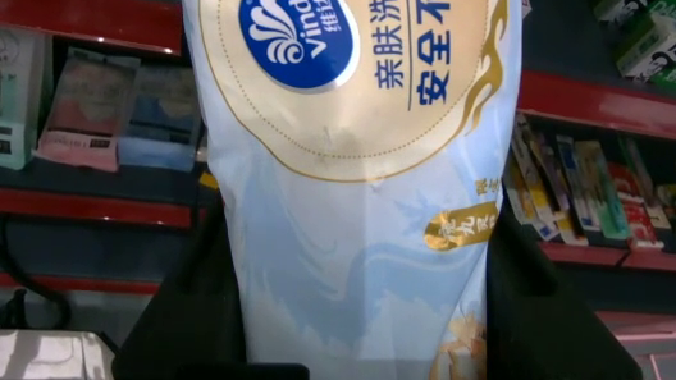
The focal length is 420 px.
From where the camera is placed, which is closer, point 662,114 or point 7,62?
point 662,114

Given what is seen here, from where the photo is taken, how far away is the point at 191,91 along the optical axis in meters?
0.71

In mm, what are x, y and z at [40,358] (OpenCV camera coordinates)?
(-577, 328, 785)

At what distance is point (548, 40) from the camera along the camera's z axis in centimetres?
42.2

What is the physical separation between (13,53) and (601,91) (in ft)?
2.46

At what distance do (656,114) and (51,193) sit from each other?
798 millimetres

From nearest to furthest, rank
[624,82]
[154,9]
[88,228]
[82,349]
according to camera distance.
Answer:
1. [154,9]
2. [624,82]
3. [82,349]
4. [88,228]

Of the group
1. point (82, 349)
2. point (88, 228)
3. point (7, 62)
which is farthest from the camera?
point (88, 228)

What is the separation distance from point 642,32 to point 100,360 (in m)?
0.97

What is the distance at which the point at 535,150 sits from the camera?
0.90 meters

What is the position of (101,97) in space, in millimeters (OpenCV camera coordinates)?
(-391, -152, 670)

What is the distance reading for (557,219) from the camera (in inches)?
33.82

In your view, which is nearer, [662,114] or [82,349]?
[662,114]

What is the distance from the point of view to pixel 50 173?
0.63 meters

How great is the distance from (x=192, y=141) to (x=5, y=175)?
28.3cm

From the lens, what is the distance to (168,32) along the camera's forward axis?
32.2 cm

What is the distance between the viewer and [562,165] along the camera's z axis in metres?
0.92

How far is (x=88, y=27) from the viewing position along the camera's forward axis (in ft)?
1.02

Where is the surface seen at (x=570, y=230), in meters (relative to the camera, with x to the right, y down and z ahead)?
(0.461, 0.082, 0.864)

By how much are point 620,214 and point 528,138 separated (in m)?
0.25

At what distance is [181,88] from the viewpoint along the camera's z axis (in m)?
0.71

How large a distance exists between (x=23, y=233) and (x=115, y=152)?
1.728ft
